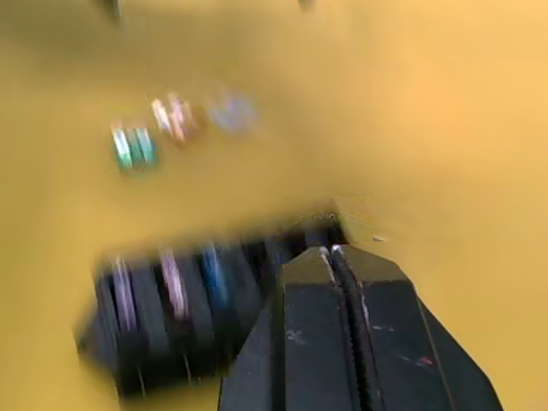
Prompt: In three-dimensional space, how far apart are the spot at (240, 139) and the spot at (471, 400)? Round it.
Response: 21 cm

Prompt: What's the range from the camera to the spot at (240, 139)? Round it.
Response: 26 cm

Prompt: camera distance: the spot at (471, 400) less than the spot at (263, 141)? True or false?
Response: true

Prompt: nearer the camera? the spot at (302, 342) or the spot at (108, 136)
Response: the spot at (302, 342)

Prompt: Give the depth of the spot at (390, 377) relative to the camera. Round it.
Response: 6 cm

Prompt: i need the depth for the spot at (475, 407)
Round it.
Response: 6 cm

